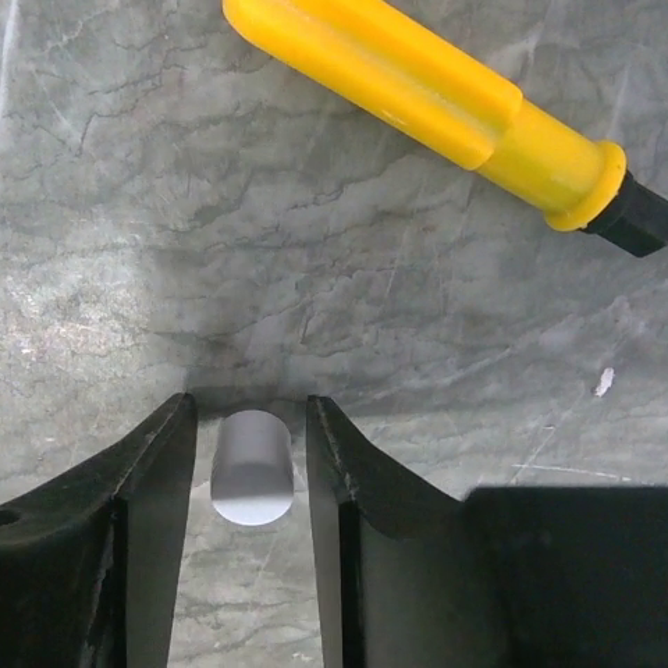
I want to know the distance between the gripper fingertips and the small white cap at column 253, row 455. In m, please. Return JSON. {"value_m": 0.017}
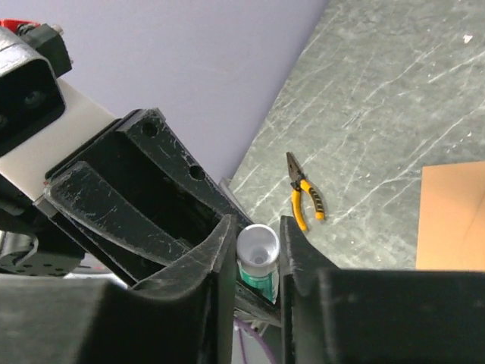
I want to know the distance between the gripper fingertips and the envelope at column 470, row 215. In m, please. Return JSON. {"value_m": 0.321}
